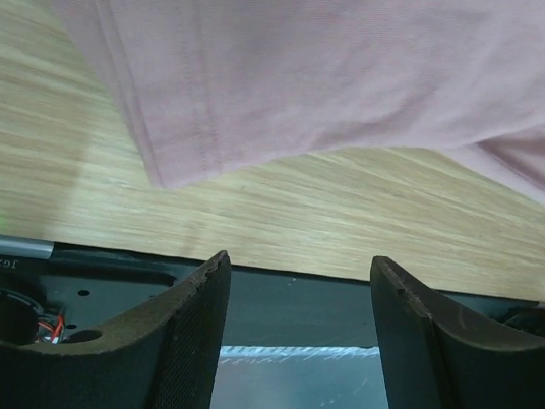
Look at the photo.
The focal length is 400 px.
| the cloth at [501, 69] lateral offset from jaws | 10 cm right |
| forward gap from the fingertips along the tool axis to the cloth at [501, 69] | 10 cm |
